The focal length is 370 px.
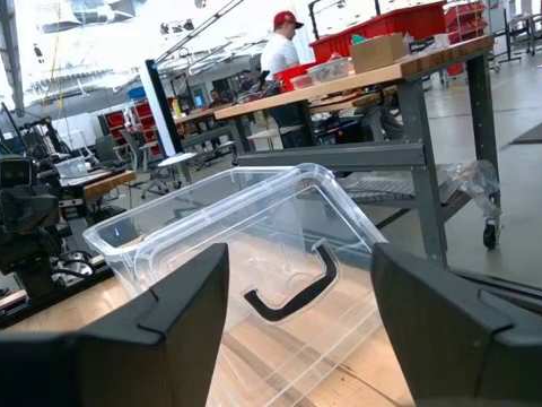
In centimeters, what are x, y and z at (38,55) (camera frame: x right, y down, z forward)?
(-265.7, -168.7, 409.2)

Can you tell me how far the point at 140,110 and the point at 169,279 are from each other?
4.586 m

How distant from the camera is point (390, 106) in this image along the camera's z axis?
300.4 centimetres

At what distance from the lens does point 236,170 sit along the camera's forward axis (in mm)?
572

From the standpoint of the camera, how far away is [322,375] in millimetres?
325

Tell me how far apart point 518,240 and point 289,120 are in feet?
4.524

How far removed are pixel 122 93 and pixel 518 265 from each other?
4514 millimetres

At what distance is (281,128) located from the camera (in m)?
2.208

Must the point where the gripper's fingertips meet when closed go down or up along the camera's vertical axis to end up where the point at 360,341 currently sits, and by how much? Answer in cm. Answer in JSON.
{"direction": "down", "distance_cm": 11.5}

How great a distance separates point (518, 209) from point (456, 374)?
247.1 centimetres

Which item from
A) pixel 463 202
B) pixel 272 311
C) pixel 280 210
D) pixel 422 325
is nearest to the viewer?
pixel 422 325

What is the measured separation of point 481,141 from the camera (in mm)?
1594

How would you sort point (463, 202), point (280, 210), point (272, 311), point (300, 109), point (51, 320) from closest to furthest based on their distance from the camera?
point (272, 311), point (280, 210), point (51, 320), point (463, 202), point (300, 109)

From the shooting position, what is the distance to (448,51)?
4.076 feet

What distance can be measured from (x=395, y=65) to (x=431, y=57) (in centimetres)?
15.9

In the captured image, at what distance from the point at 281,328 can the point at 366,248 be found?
0.424ft

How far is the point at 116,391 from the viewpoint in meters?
0.042

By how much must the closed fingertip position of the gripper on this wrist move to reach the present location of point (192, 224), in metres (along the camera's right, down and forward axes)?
(-0.084, 0.002, 0.242)

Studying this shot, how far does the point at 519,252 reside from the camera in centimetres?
174.1

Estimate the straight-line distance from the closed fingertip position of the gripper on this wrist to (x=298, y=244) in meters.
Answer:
0.367

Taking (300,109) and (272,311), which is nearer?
(272,311)

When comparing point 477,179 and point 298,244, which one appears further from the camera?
point 477,179

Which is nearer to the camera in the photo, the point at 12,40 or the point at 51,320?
the point at 51,320

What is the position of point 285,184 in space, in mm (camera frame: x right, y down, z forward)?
(16, -21, 413)

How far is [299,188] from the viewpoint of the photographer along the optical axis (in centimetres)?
43.8

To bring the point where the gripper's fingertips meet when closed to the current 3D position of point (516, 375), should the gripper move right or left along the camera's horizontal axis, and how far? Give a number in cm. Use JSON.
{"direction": "right", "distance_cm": 2.8}

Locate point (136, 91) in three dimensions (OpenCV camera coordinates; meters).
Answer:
(-1.644, -1.368, 4.404)
